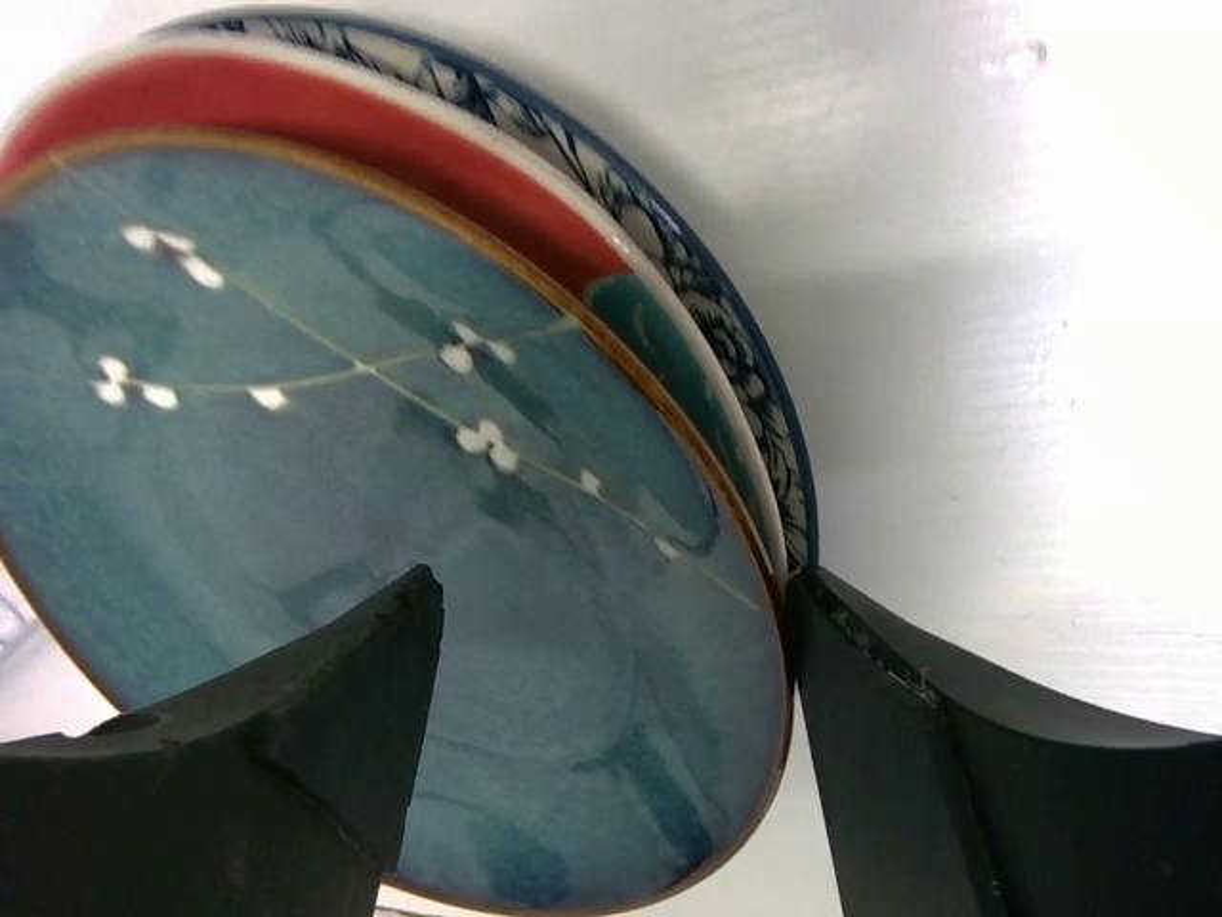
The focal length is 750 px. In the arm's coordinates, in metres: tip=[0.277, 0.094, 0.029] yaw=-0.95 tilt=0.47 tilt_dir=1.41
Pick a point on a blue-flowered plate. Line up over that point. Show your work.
Blue-flowered plate: pixel (379, 46)
Going straight down, the gripper lands at: (610, 581)
Error right in the image ≈ -0.047 m
Error up in the image ≈ 0.093 m
Image right, in the arm's axes = (cos(yaw), sin(yaw)) = (cos(-0.95), sin(-0.95)) = (0.582, -0.813)
Image up, in the arm's axes = (-sin(yaw), cos(yaw)) = (0.813, 0.582)
Move = error right × image right + error up × image up = -0.047 × (0.582, -0.813) + 0.093 × (0.813, 0.582) = (0.048, 0.092) m
Target = tip + move = (0.277, 0.094) + (0.048, 0.092) = (0.325, 0.186) m
Distance to move = √(0.048² + 0.092²) = 0.104 m
Lined up already (within 0.02 m)? 0.104 ≥ 0.02, so no
